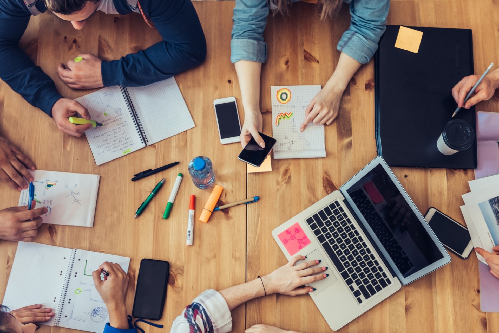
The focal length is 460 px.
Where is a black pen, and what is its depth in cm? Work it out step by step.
Location: (152, 171)
Endpoints: (131, 178), (179, 162)
Size in pixels = sqrt((179 - 131)^2 + (178 - 162)^2) = 51 px
True size ≈ 14.0 cm
Depth = focal length * true size / size in pixels = 460 * 14.0 / 51 = 126.3 cm
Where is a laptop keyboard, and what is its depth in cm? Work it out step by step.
Location: (348, 251)
Endpoints: (321, 210), (375, 293)
Size in pixels = sqrt((375 - 321)^2 + (293 - 210)^2) = 99 px
True size ≈ 26.3 cm
Depth = focal length * true size / size in pixels = 460 * 26.3 / 99 = 122.2 cm
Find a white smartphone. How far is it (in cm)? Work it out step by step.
Location: (450, 232)
Endpoints: (427, 210), (470, 253)
Size in pixels = sqrt((470 - 427)^2 + (253 - 210)^2) = 61 px
True size ≈ 16.2 cm
Depth = focal length * true size / size in pixels = 460 * 16.2 / 61 = 122.2 cm
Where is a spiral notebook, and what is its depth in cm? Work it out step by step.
Location: (135, 117)
Endpoints: (85, 133), (184, 103)
Size in pixels = sqrt((184 - 85)^2 + (133 - 103)^2) = 103 px
True size ≈ 29.8 cm
Depth = focal length * true size / size in pixels = 460 * 29.8 / 103 = 133.1 cm
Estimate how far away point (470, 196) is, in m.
1.232
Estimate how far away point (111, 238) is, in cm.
124.8
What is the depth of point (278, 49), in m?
1.344
